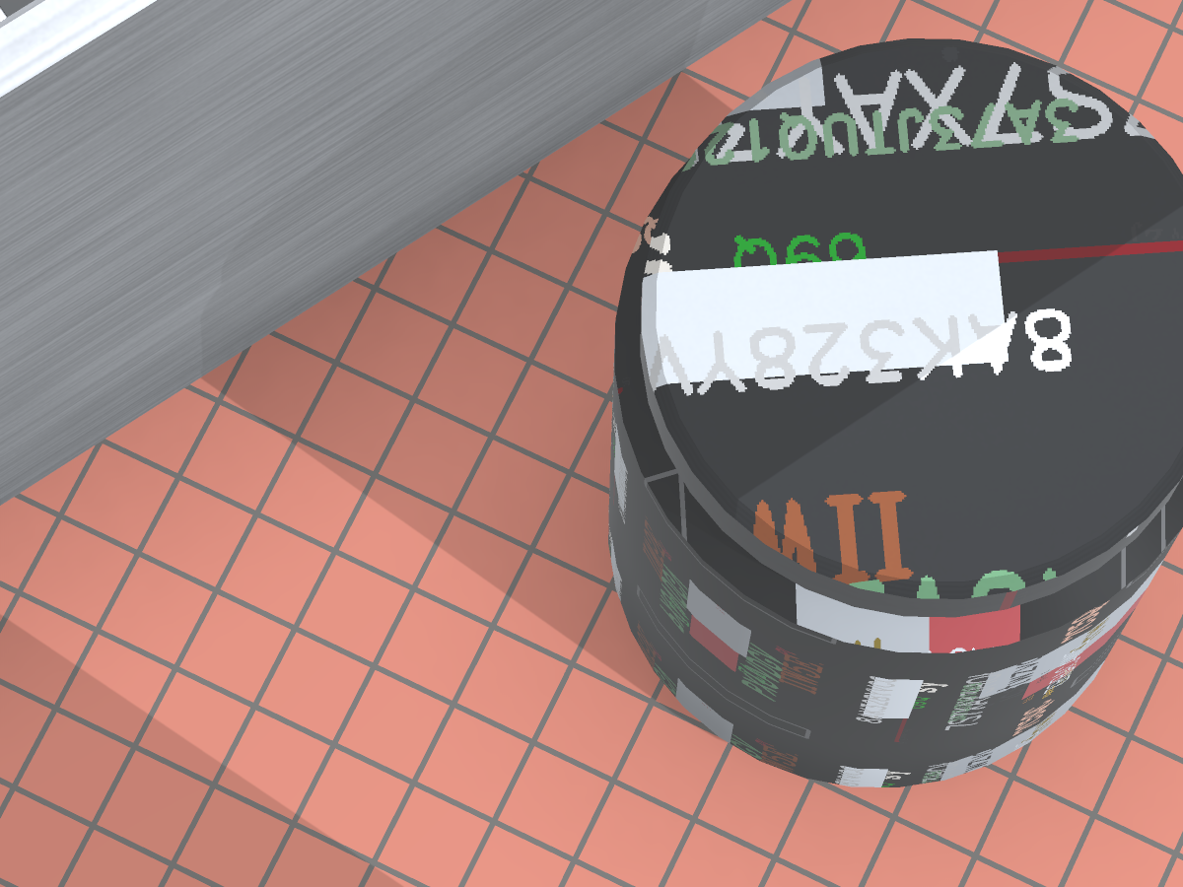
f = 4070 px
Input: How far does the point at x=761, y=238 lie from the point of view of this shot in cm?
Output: Estimated at 57.2 cm.
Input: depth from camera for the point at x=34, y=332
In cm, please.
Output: Maybe 60.0 cm.
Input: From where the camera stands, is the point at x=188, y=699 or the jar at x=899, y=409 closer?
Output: The closer one is the jar at x=899, y=409.
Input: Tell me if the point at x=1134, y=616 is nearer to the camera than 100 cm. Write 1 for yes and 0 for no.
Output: 1
